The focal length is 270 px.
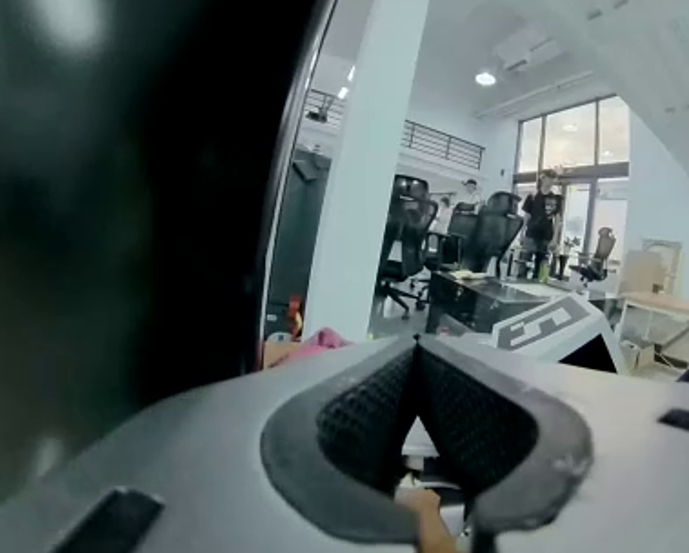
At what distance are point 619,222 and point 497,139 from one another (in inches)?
146.17

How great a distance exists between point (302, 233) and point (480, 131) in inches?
264.02

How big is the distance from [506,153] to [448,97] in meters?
2.149

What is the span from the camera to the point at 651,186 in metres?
2.589

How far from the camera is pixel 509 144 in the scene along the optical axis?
5.517 meters

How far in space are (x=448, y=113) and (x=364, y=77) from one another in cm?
663.0

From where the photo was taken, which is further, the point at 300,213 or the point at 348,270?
the point at 300,213

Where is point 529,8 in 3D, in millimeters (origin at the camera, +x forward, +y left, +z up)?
(961, -1149, 1720)

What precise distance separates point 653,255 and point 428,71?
6159 mm

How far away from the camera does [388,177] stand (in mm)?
915

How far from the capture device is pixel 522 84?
4.303 metres

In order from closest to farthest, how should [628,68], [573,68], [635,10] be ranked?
[635,10] < [628,68] < [573,68]

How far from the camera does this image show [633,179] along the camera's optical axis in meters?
2.884

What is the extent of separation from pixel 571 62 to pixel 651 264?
4147 millimetres

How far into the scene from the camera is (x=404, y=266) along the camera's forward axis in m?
2.110

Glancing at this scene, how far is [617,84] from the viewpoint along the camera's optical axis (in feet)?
4.082

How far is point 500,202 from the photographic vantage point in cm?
171.9

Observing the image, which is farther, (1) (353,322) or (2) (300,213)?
(2) (300,213)

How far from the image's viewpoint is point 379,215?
952mm

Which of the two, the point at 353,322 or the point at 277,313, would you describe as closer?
the point at 353,322

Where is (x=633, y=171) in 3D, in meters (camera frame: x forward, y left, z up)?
(2.861, -4.929, 1.513)

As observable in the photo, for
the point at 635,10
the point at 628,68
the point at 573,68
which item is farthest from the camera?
the point at 573,68

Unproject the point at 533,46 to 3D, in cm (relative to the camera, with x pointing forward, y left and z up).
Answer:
(315.8, -344.6, 424.4)
